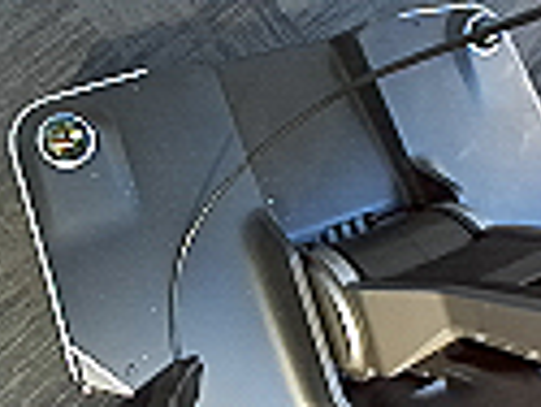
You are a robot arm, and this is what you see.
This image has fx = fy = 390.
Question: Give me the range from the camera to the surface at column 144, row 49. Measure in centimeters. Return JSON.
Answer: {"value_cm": 68.0}

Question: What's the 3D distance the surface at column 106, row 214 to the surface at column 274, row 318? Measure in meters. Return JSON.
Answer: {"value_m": 0.199}

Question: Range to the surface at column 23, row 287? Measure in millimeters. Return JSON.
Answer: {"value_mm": 586}

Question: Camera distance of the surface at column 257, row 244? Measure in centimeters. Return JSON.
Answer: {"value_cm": 41.0}

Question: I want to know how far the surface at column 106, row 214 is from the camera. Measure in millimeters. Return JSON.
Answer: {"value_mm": 377}

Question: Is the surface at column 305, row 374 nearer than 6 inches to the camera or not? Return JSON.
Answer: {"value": false}

